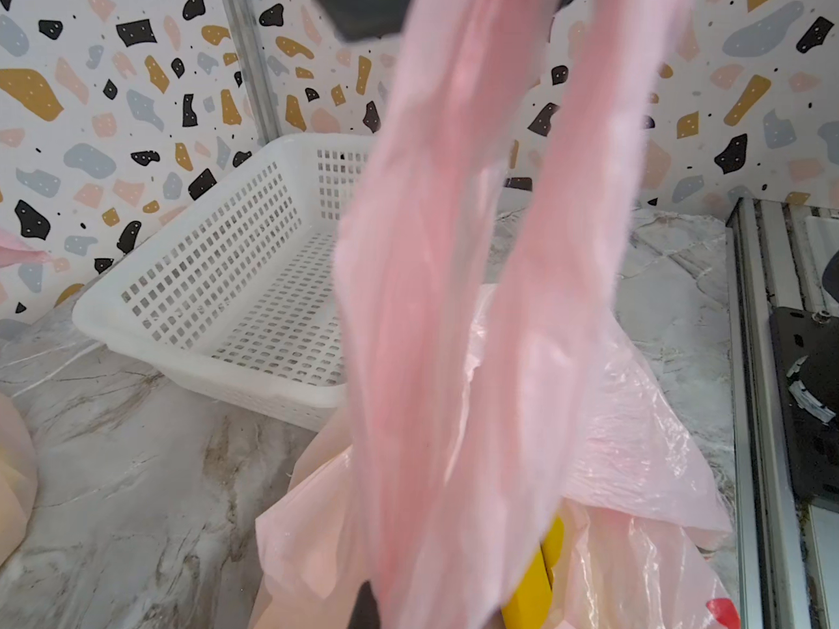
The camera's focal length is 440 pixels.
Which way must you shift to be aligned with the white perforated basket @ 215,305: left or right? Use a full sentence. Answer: For alignment with the white perforated basket @ 215,305, the direction of travel is left.
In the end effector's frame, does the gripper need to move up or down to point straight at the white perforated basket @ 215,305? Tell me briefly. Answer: Move the gripper down.
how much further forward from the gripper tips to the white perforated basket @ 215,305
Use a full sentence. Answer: The remaining forward travel before the fingers are even with the white perforated basket @ 215,305 is 36.4 centimetres.
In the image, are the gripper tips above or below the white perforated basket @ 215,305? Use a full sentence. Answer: The gripper tips appear below the white perforated basket @ 215,305 in the image.
